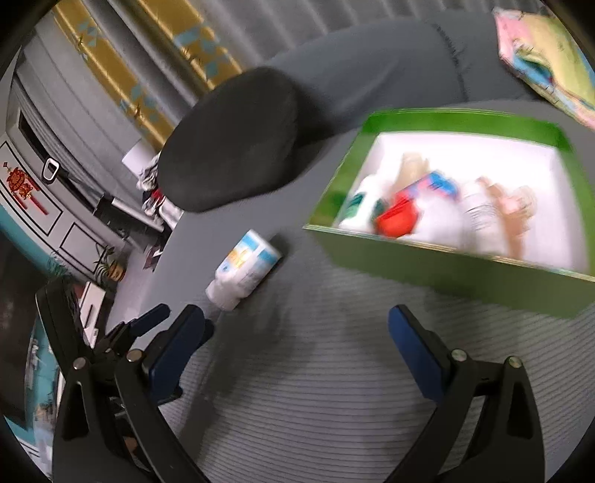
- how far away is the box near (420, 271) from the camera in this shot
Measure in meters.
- From the lens, the box near (420, 271) is about 0.16 m away.
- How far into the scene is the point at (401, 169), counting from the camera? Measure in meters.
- Looking through the camera, the point at (401, 169) is about 0.25 m away.
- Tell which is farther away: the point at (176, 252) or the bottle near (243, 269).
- Between the point at (176, 252) and the bottle near (243, 269), the more distant from the lens is the point at (176, 252).
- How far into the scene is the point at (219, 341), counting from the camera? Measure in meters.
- In this image, the depth of the point at (219, 341) is roughly 0.25 m.
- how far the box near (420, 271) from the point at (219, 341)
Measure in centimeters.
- Measured in 3D, the distance from the box near (420, 271) to the point at (219, 341) is 24 cm.
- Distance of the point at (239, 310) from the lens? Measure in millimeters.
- The camera sees the point at (239, 310) at a depth of 271 mm.
